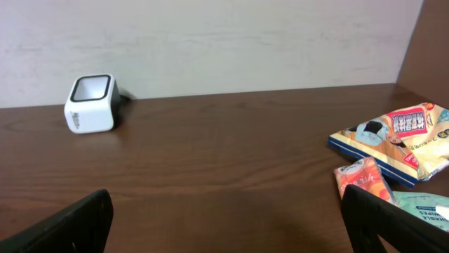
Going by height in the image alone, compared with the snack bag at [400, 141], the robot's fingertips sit lower.
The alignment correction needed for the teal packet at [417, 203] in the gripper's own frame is 0.227 metres to the right and 0.122 metres down.
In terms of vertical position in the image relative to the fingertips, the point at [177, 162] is further up.
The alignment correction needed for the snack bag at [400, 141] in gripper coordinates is 0.244 metres to the right and 0.078 metres down.
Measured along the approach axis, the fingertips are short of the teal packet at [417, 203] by 0.133 metres.
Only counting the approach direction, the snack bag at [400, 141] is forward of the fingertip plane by 0.204 metres.
